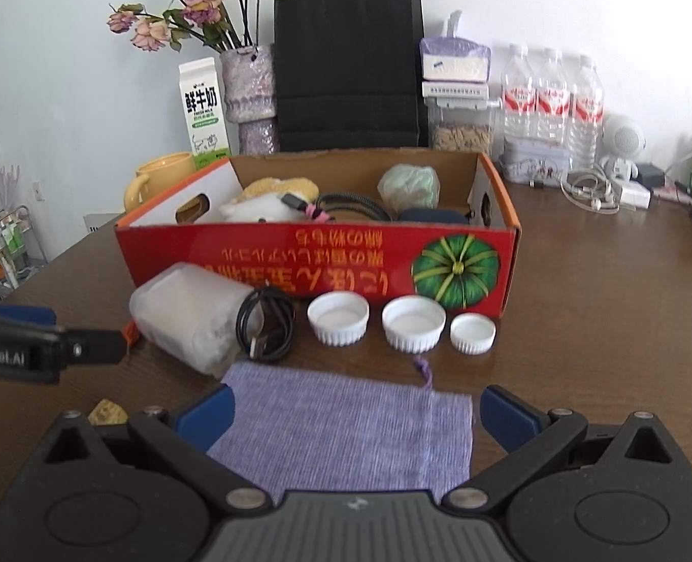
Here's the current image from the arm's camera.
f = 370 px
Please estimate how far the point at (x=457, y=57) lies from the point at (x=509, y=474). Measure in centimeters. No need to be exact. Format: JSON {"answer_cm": 56}
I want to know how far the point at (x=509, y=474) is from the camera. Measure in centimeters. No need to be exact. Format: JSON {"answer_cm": 6}
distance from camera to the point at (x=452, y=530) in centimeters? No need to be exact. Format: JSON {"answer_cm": 5}
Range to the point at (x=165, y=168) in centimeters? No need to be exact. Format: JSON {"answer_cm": 48}
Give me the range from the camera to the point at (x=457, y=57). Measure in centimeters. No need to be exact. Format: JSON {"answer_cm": 46}
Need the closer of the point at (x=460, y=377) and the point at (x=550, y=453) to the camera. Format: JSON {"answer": "point at (x=550, y=453)"}
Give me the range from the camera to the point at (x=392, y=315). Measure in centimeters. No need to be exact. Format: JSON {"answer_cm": 25}
